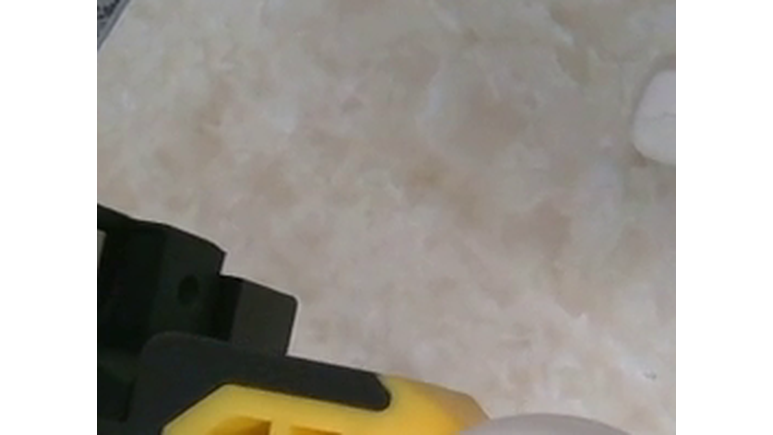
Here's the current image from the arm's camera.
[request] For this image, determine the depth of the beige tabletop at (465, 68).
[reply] 49.4 cm
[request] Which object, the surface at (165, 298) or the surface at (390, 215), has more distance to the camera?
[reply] the surface at (390, 215)
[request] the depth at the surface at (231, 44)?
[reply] 57.5 cm
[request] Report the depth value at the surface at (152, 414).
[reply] 13.4 cm
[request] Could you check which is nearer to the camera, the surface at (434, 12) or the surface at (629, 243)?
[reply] the surface at (629, 243)
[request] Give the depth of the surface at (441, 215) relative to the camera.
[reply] 47.4 cm
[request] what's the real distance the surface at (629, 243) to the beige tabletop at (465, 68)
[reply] 14.0 cm
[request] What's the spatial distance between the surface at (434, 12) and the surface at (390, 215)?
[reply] 12.2 cm
